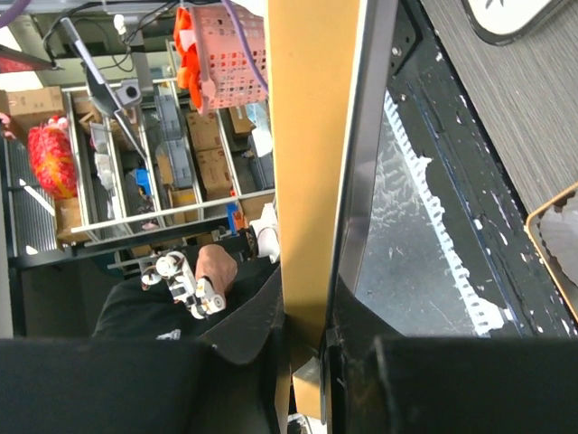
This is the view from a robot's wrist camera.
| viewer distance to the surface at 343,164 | 2.8 in |
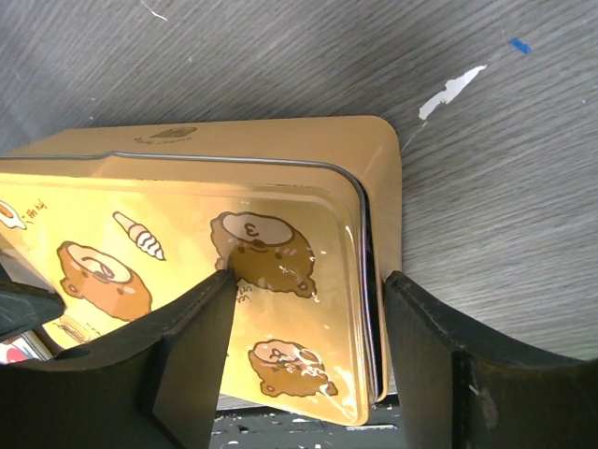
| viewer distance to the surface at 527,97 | 5.6 in |
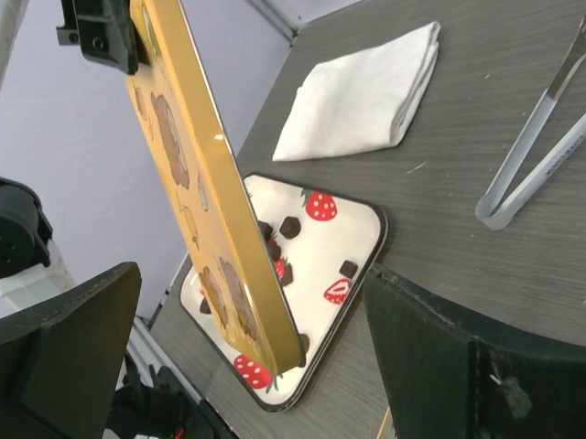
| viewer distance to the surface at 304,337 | 18.2 in |
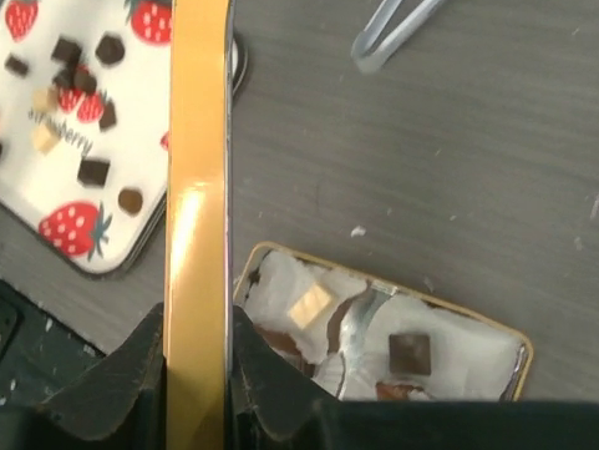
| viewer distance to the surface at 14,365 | 19.5 in |
